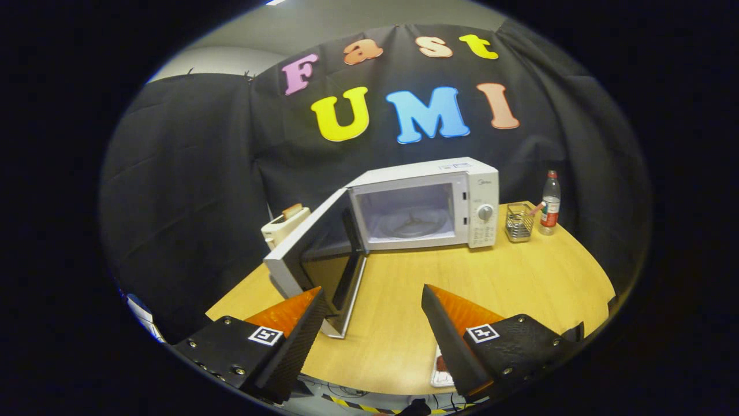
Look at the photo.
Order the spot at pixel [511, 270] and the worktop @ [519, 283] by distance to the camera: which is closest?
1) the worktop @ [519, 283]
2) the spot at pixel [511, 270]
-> 1) the worktop @ [519, 283]
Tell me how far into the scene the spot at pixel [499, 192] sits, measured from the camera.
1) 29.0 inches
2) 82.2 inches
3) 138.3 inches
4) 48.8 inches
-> 1) 29.0 inches
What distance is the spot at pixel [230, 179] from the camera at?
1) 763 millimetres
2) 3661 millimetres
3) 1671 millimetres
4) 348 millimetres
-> 1) 763 millimetres
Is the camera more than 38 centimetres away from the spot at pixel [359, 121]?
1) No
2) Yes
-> 2) Yes
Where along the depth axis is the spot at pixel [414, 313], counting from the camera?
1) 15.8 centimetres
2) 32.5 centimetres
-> 2) 32.5 centimetres
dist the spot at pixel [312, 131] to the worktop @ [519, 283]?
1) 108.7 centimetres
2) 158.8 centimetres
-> 1) 108.7 centimetres
